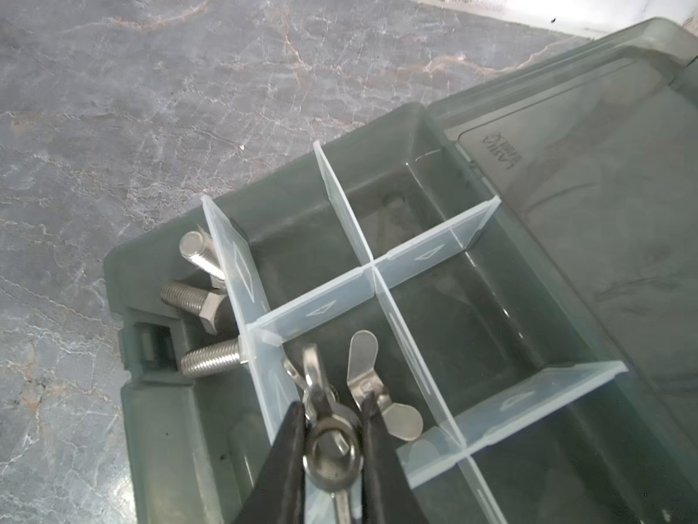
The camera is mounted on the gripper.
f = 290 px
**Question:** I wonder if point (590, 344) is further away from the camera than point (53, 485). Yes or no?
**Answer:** no

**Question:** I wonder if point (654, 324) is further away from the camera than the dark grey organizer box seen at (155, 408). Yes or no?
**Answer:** yes

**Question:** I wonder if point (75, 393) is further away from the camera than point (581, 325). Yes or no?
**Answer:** yes

